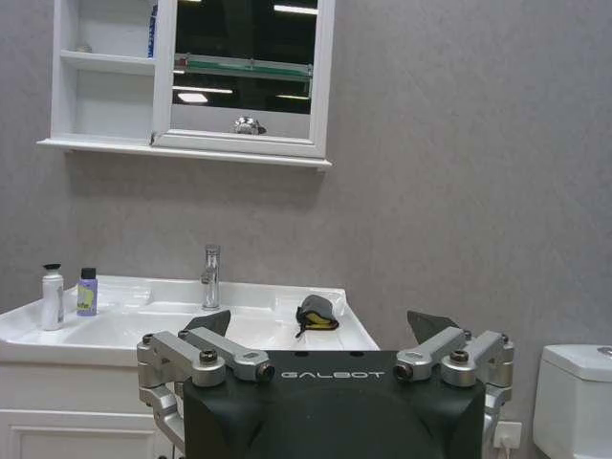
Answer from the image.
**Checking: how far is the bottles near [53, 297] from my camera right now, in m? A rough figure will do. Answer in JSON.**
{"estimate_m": 0.83}

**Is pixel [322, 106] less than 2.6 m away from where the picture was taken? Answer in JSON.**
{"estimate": true}

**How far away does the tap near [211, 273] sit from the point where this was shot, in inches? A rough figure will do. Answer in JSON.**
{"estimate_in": 43}

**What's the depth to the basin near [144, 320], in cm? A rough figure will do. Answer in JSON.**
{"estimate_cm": 103}

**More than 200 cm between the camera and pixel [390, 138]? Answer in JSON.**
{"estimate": false}

